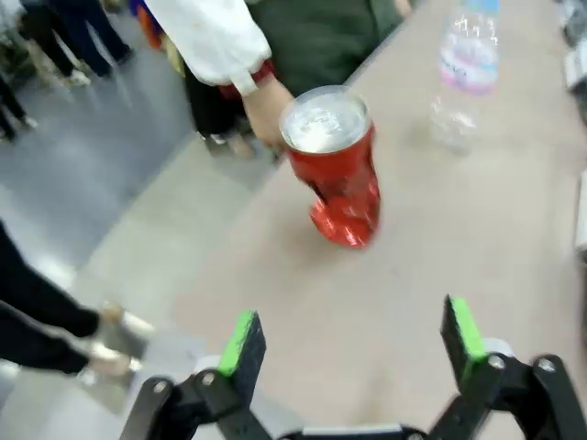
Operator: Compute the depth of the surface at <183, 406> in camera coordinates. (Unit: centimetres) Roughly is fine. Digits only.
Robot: 9
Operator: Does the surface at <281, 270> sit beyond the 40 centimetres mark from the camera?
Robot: No.
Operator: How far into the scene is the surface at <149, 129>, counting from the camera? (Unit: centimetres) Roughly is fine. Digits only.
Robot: 169
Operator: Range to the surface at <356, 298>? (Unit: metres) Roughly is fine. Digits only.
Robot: 0.25
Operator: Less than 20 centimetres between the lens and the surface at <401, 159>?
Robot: No.
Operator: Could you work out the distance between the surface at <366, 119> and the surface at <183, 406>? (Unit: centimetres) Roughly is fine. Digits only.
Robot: 16
